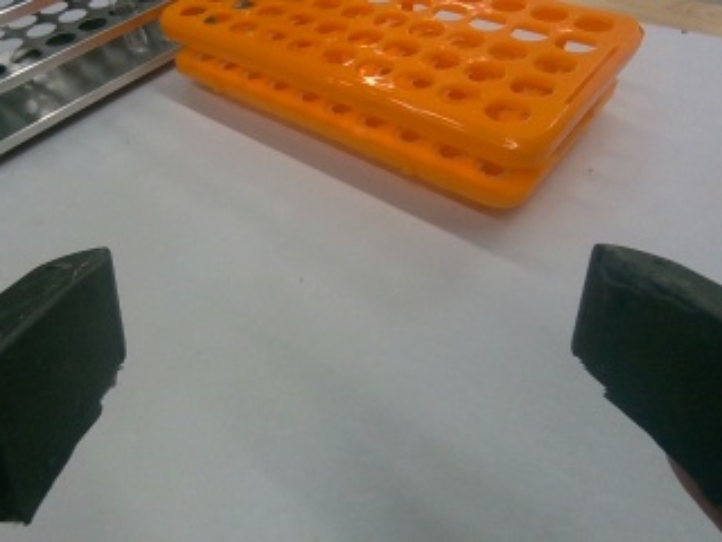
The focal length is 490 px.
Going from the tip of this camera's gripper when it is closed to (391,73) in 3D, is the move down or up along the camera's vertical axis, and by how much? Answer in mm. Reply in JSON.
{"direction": "up", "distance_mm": 98}

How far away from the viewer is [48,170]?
26.7 centimetres

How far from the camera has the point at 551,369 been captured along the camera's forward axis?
7.38 inches

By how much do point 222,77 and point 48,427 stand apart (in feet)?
0.873

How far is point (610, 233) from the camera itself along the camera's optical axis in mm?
231

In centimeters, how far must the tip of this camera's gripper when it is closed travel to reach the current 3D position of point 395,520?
8.2

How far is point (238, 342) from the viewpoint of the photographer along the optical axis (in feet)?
0.638

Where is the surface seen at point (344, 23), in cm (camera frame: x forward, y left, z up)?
(26.4, 1.0, 13.3)

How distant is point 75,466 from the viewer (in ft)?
0.529

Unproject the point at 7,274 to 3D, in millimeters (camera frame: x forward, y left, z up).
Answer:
(217, 168, -2)

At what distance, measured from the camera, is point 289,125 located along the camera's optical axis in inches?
11.41

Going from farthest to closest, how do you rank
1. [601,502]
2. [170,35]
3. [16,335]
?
[170,35]
[601,502]
[16,335]

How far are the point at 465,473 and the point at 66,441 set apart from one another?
0.423 ft

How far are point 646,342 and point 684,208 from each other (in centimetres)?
19.7

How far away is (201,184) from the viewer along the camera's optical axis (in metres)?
0.258

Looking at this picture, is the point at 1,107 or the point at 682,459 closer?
the point at 682,459

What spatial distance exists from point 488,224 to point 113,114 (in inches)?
9.58

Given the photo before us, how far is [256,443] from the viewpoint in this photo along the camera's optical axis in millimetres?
168

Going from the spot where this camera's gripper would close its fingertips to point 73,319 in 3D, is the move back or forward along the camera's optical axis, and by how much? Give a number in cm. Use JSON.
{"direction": "back", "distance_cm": 4.4}

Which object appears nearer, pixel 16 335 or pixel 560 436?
pixel 16 335

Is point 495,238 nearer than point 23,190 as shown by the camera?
Yes

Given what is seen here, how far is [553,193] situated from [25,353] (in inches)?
9.39

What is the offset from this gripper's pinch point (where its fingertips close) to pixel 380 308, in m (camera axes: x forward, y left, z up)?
(0.093, -0.010, -0.009)

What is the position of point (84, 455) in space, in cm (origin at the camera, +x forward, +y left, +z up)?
(16.4, 9.8, -6.5)

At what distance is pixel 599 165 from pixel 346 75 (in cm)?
13.6

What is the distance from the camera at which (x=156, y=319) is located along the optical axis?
0.201 metres

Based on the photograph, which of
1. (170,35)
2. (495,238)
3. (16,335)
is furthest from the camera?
(170,35)
